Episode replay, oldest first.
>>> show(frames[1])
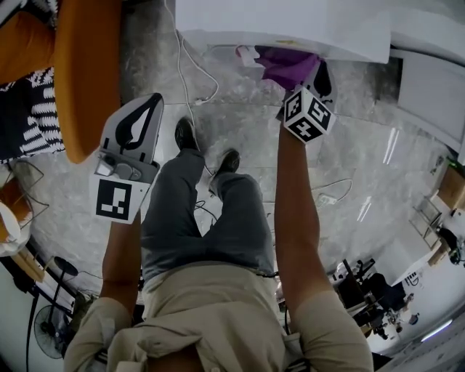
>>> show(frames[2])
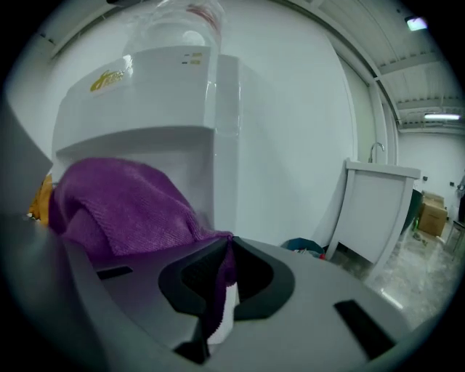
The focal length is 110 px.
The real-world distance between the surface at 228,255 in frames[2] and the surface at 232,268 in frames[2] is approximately 1.6 cm.
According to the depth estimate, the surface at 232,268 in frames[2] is 9.9 cm from the camera.
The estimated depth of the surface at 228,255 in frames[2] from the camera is 10.2 cm.
